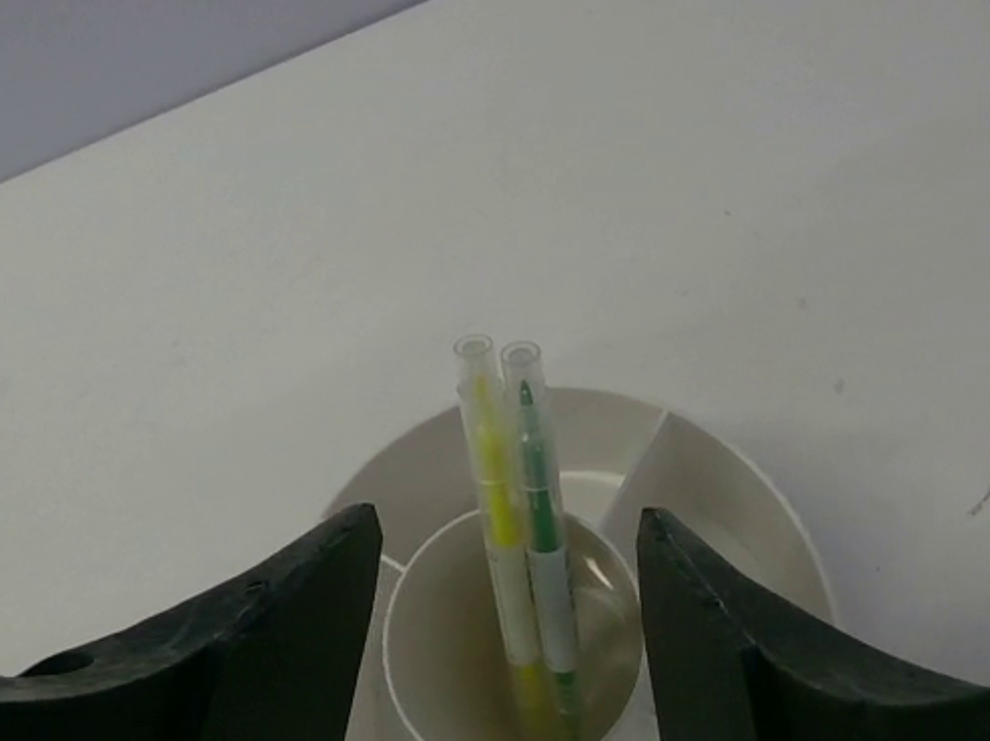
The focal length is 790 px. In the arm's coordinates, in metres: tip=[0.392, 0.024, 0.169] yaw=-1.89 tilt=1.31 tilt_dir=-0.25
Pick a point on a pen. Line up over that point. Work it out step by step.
Pen: pixel (524, 371)
Going straight down, the gripper lands at: (542, 568)
Error right in the image ≈ 0.007 m (as if seen from straight overhead; perspective puts the point's pixel left of the landing spot)
Error up in the image ≈ 0.027 m
Image right, in the arm's axes = (cos(yaw), sin(yaw)) = (cos(-1.89), sin(-1.89)) = (-0.314, -0.949)
Image up, in the arm's axes = (-sin(yaw), cos(yaw)) = (0.949, -0.314)
Move = error right · image right + error up · image up = 0.007 · (-0.314, -0.949) + 0.027 · (0.949, -0.314) = (0.023, -0.015) m
Target = tip + move = (0.392, 0.024) + (0.023, -0.015) = (0.415, 0.009) m
Length of the move = √(0.023² + (-0.015)²) = 0.027 m
Lined up to begin with (within 0.02 m)? 0.027 ≥ 0.02, so no
